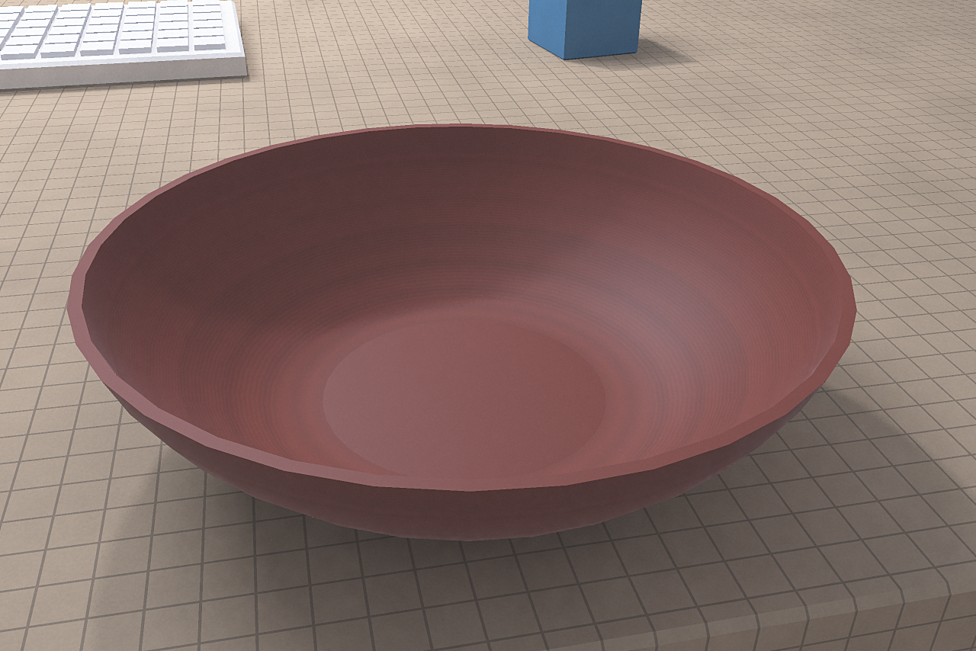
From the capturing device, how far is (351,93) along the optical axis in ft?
1.646

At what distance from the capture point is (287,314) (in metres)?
0.283

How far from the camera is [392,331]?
11.38 inches

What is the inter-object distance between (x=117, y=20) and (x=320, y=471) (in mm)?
478

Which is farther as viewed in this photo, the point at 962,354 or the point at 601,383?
the point at 962,354

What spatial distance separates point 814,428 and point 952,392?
4.8 cm

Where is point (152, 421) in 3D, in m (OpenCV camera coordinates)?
(-0.062, 0.018, 0.178)

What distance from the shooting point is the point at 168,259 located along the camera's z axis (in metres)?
0.262

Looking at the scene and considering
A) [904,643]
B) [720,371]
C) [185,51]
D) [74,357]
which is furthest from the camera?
[185,51]

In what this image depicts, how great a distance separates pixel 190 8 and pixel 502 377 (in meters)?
0.435

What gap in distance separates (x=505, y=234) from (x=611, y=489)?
0.158 meters

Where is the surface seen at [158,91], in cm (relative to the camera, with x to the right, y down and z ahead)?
(-17.0, -12.1, 49.9)

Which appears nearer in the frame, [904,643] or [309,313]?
[904,643]

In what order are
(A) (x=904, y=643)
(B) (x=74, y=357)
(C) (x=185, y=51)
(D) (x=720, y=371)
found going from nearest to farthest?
1. (A) (x=904, y=643)
2. (D) (x=720, y=371)
3. (B) (x=74, y=357)
4. (C) (x=185, y=51)

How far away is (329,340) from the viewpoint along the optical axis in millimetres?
282

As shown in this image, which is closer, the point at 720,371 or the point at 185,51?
the point at 720,371

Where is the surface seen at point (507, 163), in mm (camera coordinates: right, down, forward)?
(6, -53, 318)

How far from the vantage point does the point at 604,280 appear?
299 mm

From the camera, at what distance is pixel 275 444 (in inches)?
9.29

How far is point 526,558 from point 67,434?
12.5cm

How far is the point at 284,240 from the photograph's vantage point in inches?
11.62

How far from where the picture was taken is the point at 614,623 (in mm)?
198

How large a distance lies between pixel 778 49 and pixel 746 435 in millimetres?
477
